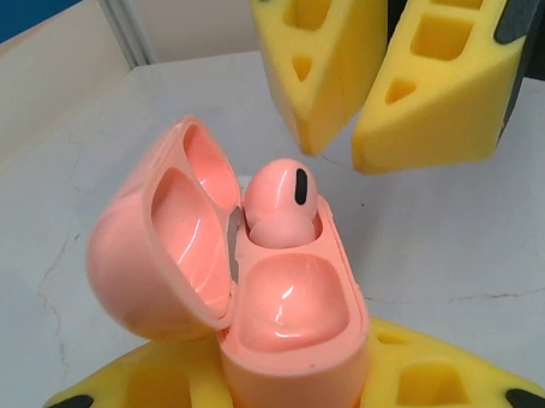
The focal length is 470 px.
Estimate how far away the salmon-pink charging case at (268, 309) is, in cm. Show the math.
Actual span ≈ 4.6 cm
Opposite edges: (133, 171), (356, 400)
Span in the image = √((356 - 133)² + (400 - 171)²) = 320 px
Depth = focal length × actual span / span in the image = 470 × 4.6 / 320 = 6.8 cm
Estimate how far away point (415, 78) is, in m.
0.099
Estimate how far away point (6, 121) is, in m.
0.642
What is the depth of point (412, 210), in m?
0.344
